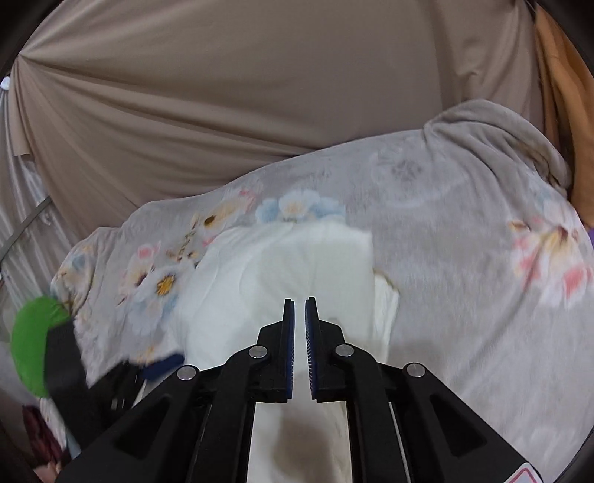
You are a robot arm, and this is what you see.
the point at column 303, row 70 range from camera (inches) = 14.1
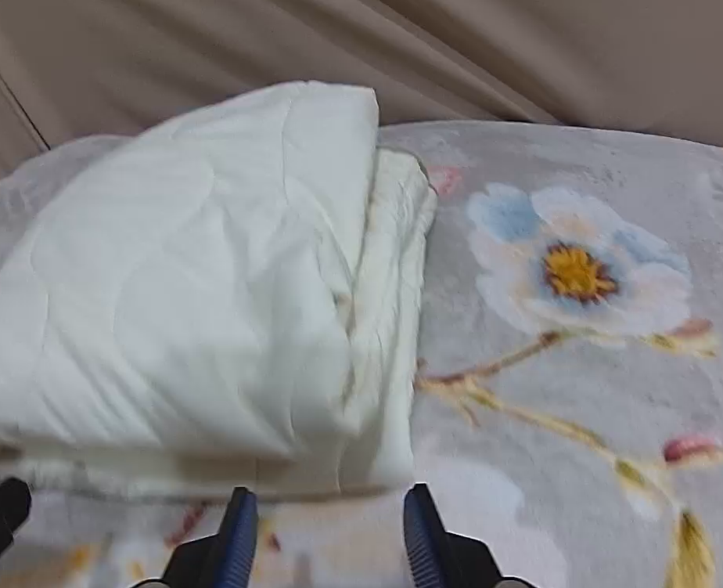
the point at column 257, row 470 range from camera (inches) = 7.7
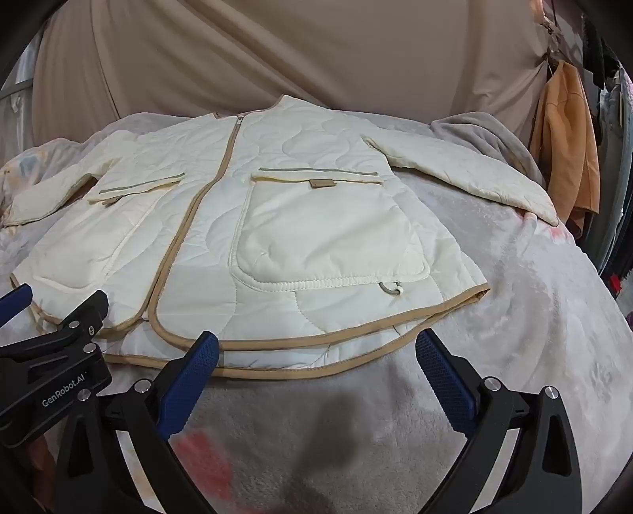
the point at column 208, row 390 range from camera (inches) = 4.4
